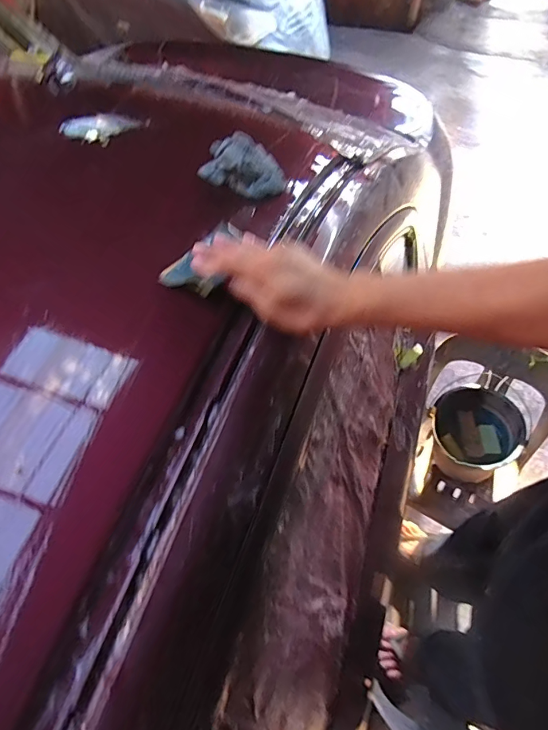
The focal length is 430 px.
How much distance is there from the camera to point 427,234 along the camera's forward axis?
1.088 m

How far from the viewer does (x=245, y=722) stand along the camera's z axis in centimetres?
38.0

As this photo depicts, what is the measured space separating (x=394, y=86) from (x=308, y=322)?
4.571 ft

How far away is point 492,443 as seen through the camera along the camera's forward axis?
136.3 cm

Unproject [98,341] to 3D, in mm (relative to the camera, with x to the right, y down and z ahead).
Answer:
(-189, -26, 467)

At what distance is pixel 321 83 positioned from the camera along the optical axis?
1.472 meters

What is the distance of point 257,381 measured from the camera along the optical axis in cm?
41.9

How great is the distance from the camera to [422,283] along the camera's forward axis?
38.7cm

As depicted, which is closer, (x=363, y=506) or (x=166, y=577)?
(x=166, y=577)

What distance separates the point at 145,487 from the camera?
14.60 inches

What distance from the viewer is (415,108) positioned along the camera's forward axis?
1468 millimetres

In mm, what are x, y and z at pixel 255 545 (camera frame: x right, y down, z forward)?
(-17, 166, 399)

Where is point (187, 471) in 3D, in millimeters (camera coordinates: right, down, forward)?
(-76, 94, 380)

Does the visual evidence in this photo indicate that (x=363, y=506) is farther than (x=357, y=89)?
No

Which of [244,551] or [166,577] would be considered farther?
[244,551]

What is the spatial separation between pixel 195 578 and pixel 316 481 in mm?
203

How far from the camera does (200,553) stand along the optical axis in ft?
1.110

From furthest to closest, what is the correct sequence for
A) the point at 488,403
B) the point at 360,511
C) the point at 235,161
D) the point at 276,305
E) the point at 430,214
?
the point at 488,403 > the point at 430,214 > the point at 360,511 > the point at 235,161 > the point at 276,305

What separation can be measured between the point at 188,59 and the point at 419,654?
6.304ft

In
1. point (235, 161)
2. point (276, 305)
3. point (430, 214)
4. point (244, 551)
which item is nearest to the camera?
point (244, 551)

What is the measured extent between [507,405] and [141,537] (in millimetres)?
1285

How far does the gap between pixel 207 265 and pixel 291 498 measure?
265mm

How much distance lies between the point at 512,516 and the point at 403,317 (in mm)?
402
